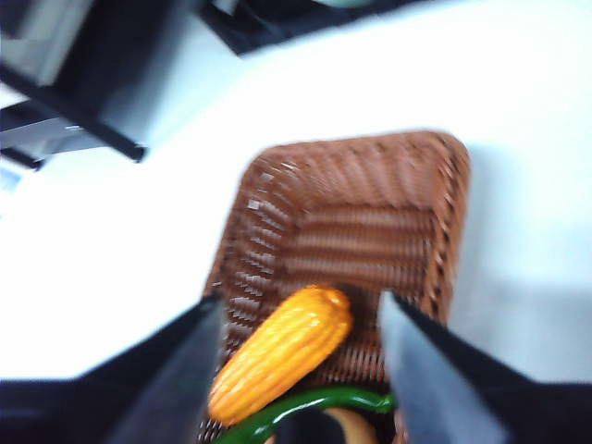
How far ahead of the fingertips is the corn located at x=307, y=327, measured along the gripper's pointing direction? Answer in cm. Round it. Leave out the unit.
13

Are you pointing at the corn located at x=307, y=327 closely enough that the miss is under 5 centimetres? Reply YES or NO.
NO.

